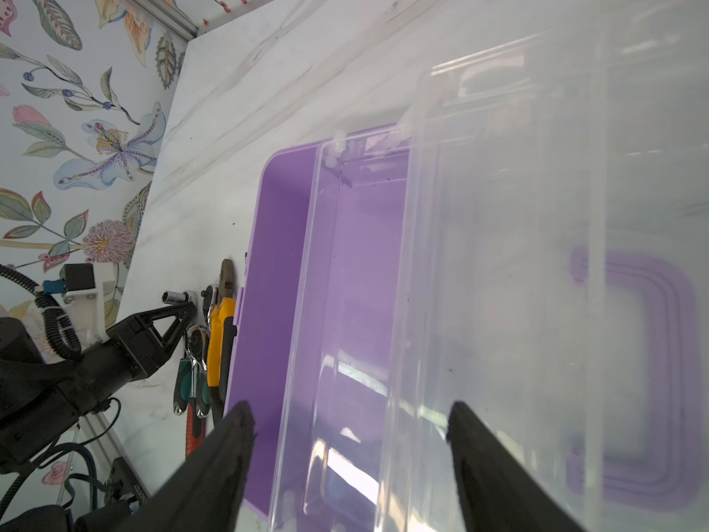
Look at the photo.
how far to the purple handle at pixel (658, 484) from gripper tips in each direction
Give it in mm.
Right: 165mm, down: 85mm, forward: 25mm.
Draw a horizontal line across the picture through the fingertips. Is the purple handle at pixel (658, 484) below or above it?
Below.
